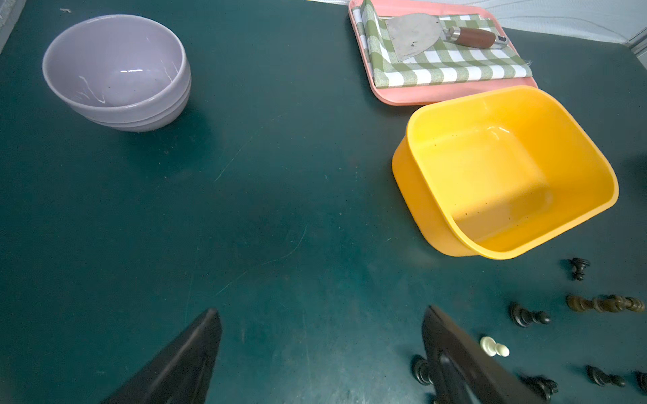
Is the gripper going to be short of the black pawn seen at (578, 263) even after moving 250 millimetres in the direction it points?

No

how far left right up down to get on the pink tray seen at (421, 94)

Right: 150 millimetres and up: 63 millimetres

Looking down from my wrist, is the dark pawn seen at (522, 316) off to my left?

No

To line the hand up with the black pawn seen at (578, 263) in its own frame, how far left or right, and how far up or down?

Right: 312 millimetres and down: 102 millimetres

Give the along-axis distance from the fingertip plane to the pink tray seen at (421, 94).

Approx. 301 millimetres

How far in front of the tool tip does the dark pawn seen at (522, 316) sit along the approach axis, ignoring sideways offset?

Approx. 98 millimetres

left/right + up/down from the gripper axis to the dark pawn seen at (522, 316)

Right: 214 millimetres and down: 126 millimetres

